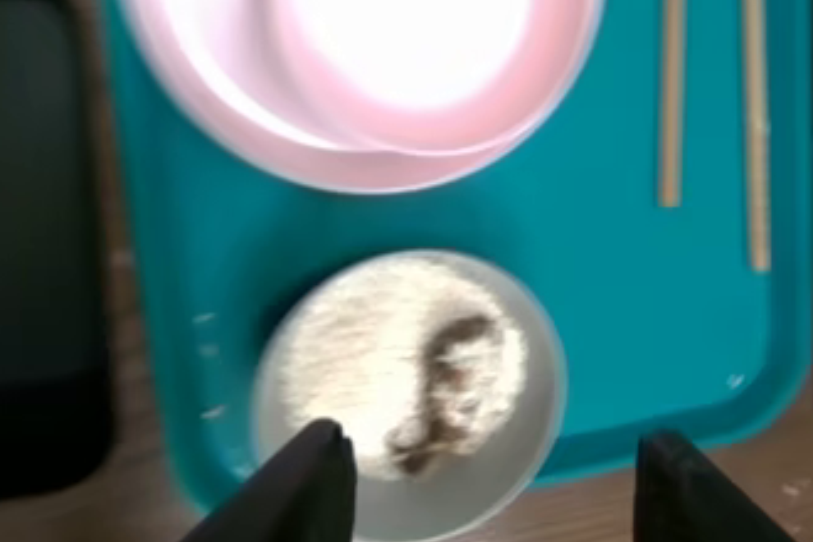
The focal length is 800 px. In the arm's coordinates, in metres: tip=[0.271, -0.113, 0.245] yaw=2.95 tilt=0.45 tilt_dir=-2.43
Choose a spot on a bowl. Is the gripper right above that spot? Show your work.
Bowl: at (415, 511)
Spot straight below the gripper: (318, 196)
Offset right in the picture ≈ 0.035 m
Offset up in the picture ≈ -0.126 m
Picture right, in the arm's axes = (cos(yaw), sin(yaw)) = (cos(2.95), sin(2.95)) = (-0.982, 0.190)
Picture up, in the arm's axes = (-sin(yaw), cos(yaw)) = (-0.190, -0.982)
Move = offset right × picture right + offset up × picture up = 0.035 × (-0.982, 0.190) + (-0.126) × (-0.190, -0.982) = (-0.010, 0.130) m
New position = tip + move = (0.271, -0.113) + (-0.010, 0.130) = (0.261, 0.017) m
Length of the move = √((-0.010)² + 0.130²) = 0.130 m
Lined up (within 0.02 m)? 0.130 ≥ 0.02, so no
